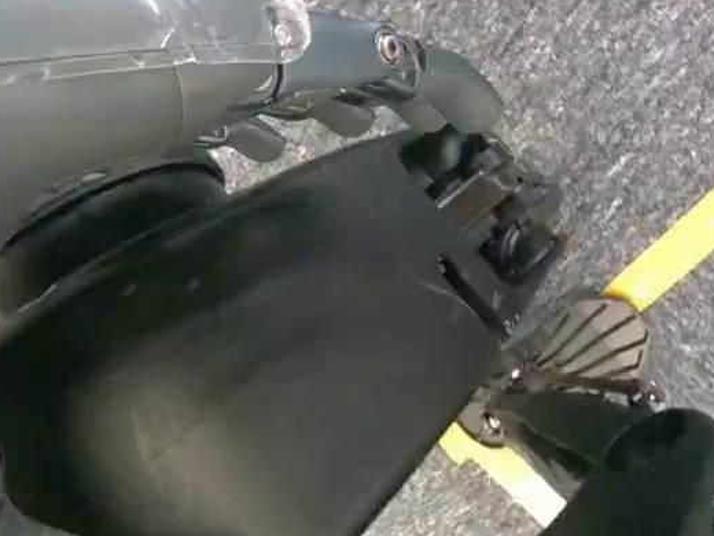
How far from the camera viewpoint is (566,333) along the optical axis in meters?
0.537

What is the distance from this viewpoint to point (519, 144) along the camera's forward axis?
0.542 meters

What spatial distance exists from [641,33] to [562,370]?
0.999 ft

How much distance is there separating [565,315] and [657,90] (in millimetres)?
214

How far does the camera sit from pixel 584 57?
0.514 m

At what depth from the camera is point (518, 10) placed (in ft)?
1.726

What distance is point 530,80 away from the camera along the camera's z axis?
1.743ft

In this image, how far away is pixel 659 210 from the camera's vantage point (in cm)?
51.2

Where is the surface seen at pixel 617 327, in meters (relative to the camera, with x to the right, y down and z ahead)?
(0.236, 0.054, 0.525)

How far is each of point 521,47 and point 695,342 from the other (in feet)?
1.018

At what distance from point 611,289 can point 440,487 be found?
268 millimetres

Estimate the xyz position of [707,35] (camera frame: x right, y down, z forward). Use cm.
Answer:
(29.5, -19.6, 47.9)

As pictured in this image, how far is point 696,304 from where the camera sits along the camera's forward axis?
512 millimetres

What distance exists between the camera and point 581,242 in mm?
537

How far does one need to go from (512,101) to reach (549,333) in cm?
21.8

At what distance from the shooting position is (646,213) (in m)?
0.516

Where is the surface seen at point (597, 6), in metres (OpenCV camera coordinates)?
(0.211, -0.229, 0.504)

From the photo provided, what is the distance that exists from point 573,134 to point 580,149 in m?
0.015
